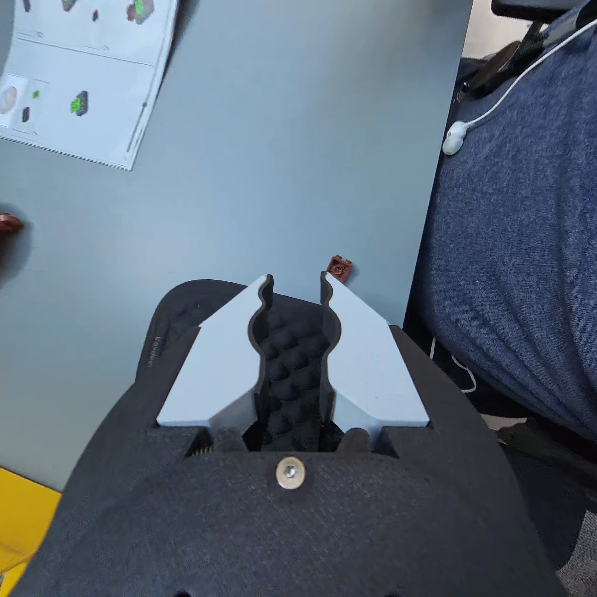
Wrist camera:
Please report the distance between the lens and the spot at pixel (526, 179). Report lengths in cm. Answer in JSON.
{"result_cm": 14.3}
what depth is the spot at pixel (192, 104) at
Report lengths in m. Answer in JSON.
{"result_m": 0.222}
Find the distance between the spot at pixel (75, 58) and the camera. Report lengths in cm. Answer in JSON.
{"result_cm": 24.1}
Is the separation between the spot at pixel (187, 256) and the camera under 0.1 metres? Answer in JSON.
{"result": false}
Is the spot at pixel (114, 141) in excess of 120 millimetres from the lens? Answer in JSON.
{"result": true}
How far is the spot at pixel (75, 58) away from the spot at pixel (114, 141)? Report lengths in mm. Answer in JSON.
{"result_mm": 98}
